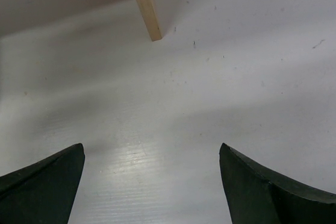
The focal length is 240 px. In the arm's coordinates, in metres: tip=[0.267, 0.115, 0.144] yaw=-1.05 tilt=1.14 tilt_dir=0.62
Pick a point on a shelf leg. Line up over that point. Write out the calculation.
Shelf leg: pixel (144, 8)
Spot straight below the gripper: (181, 166)
Offset right in the image ≈ -0.029 m
Offset up in the image ≈ 0.172 m
Image right, in the arm's axes = (cos(yaw), sin(yaw)) = (cos(-1.05), sin(-1.05)) = (0.498, -0.867)
Image up, in the arm's axes = (-sin(yaw), cos(yaw)) = (0.867, 0.498)
Move = offset right × image right + offset up × image up = -0.029 × (0.498, -0.867) + 0.172 × (0.867, 0.498) = (0.135, 0.111) m
Goal = tip + move = (0.267, 0.115) + (0.135, 0.111) = (0.402, 0.226) m
Length of the move = √(0.135² + 0.111²) = 0.175 m
Lined up to begin with (within 0.02 m)? 0.175 ≥ 0.02, so no
